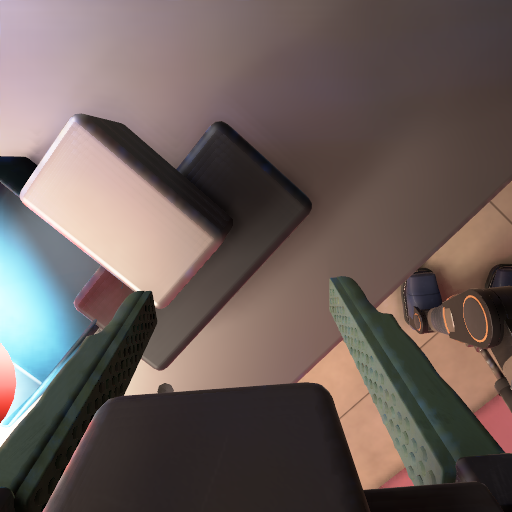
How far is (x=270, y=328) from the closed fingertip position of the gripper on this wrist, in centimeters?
17.4

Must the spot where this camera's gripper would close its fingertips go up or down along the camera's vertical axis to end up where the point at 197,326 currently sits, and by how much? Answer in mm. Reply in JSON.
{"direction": "down", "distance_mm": 33}

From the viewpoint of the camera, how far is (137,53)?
279mm

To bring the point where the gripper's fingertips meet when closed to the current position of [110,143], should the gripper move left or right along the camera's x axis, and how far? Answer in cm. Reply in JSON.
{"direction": "left", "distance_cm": 6.7}

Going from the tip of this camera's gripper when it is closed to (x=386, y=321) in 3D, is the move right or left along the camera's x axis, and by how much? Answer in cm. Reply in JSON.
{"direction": "right", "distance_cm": 5.1}

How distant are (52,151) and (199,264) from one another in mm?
94

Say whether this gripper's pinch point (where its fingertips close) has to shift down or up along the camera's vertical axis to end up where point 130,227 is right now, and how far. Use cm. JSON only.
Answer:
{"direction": "up", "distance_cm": 3.6}

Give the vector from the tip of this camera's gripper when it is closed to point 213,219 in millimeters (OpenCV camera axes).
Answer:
(-18, -41, 35)

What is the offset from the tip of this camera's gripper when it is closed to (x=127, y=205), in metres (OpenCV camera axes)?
(-0.061, -0.047, 0.021)

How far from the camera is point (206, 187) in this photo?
0.799ft

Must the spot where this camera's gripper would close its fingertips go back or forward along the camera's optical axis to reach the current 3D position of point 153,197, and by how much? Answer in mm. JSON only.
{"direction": "forward", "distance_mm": 19}

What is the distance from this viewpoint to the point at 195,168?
241mm

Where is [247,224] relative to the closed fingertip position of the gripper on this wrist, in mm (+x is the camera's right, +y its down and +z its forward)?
(0, -42, 81)

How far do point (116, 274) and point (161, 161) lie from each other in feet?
0.246

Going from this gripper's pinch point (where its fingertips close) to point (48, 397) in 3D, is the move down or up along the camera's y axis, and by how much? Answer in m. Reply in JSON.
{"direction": "down", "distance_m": 0.018}

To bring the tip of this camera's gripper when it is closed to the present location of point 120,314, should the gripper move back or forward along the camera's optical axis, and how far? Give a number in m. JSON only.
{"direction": "back", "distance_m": 0.025}

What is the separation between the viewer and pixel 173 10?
0.271 meters

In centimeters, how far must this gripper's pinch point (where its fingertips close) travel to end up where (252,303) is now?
16.2

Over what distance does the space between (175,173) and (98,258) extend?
7.0 cm

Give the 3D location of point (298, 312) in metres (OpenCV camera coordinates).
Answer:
(0.039, 0.051, 0.328)
